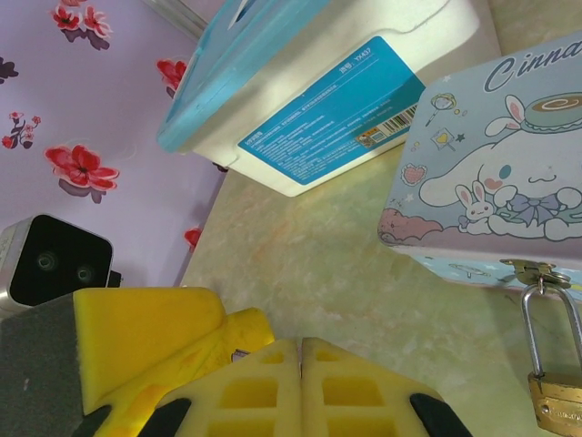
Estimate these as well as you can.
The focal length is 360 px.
1. Looking at this photo, what's the depth of the pale blue cartoon tin at <509, 182> (inches)?
Roughly 7 inches from the viewpoint.
2. Say how far the small brass padlock at <556, 401> is from the teal lid at <245, 68>. In inches, please.
approx 11 inches
3. Range to the teal lid at <245, 68> (inches)?
It's 11 inches away.
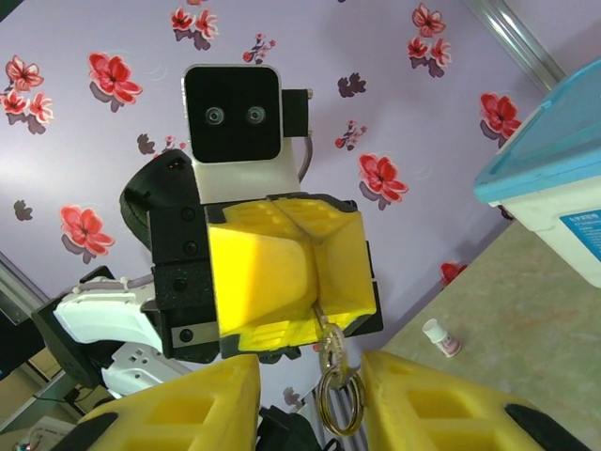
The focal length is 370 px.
4. Looking at this photo, what's the depth of the small white bottle at <440, 336> (inches)?
Roughly 20 inches from the viewpoint.
5. Say how far the key at <329, 340> is from the small white bottle at <440, 336>. In inches, please.
approx 19 inches
6. Range to the spot at <154, 23> (inches)?
It's 28 inches away.
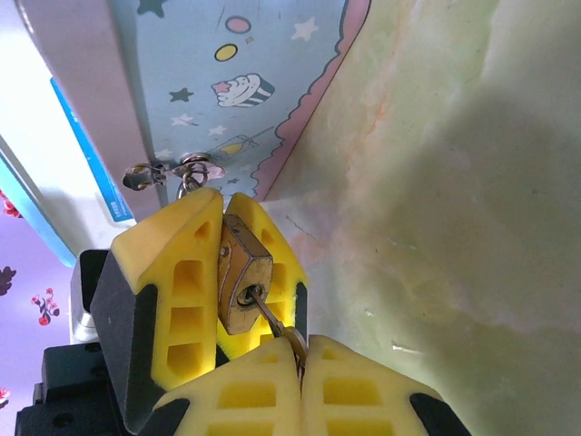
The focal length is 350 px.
7. Looking at this photo, what's the depth of the padlock at <238, 272> (inches)?
Roughly 4 inches from the viewpoint.
8. Say how far the inserted key at <270, 320> is from the spot at <54, 183>. In inches, please.
approx 12 inches
9. Range to the inserted key at <270, 320> (inches)?
It's 4 inches away.
